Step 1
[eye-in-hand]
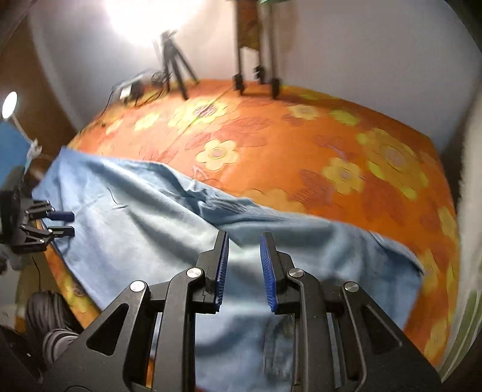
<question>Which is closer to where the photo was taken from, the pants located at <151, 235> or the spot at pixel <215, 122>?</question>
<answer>Closer: the pants located at <151, 235></answer>
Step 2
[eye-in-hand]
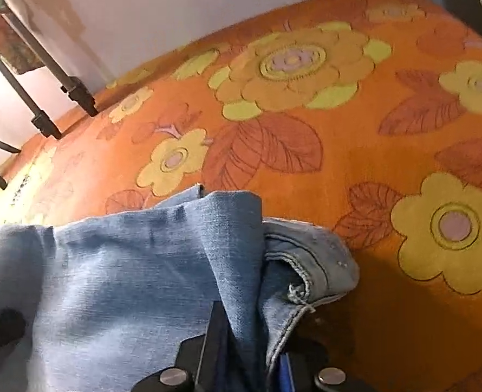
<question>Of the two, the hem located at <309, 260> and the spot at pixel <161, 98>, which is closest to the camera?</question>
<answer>The hem located at <309, 260>, I think.</answer>
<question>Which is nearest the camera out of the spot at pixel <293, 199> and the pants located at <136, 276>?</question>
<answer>That would be the pants located at <136, 276>.</answer>
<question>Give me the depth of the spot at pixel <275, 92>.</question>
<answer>Around 0.270 m.</answer>
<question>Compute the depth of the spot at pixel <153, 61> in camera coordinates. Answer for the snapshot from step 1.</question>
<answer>Depth: 0.485 m.</answer>
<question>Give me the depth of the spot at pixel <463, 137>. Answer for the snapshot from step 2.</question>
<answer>I'd say 0.165 m.</answer>
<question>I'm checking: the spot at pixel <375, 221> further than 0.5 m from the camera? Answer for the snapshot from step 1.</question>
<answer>No.</answer>
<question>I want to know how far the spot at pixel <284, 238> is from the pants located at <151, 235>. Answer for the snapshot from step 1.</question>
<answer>Best guess: 0.167 m.</answer>
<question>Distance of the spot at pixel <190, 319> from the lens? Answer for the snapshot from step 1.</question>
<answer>Around 0.051 m.</answer>
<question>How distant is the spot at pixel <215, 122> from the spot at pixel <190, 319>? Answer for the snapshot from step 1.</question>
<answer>0.352 m or so.</answer>
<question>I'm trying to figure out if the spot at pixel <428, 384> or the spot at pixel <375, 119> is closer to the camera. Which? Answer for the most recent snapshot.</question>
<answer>Looks like the spot at pixel <428, 384>.</answer>
